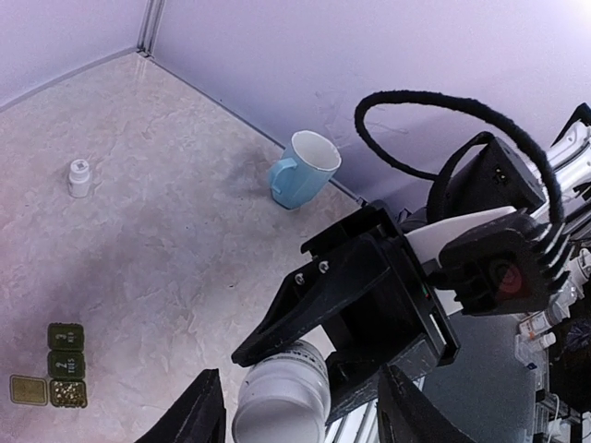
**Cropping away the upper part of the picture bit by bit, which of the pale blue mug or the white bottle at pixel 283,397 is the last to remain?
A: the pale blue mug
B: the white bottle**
B

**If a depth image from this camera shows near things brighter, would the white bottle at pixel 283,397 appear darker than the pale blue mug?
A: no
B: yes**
A

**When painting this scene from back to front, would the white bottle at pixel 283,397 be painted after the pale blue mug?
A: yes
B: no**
A

